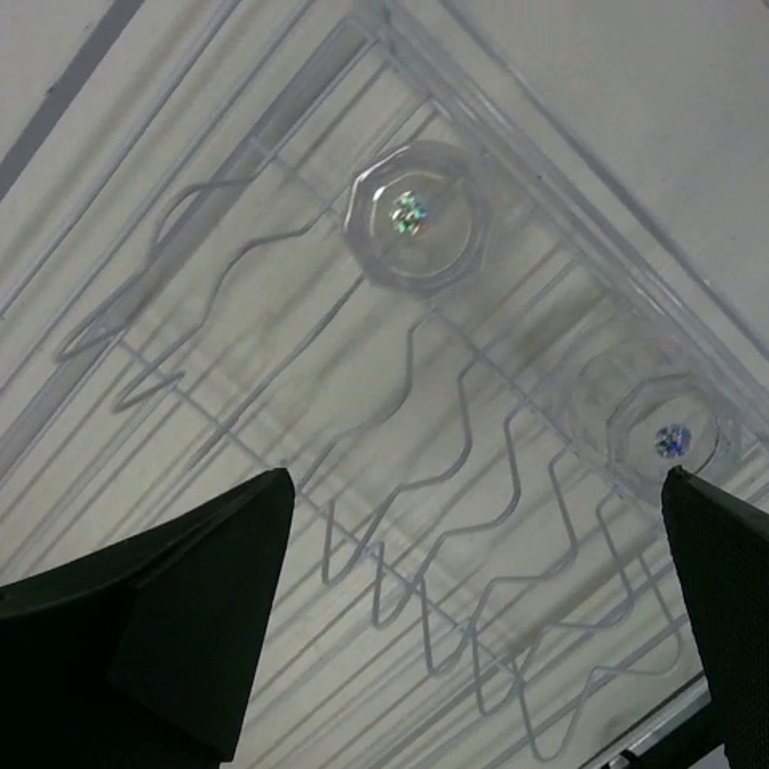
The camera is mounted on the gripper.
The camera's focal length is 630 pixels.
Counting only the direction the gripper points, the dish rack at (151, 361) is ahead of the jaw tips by 13.0 centimeters.
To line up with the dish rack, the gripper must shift left.
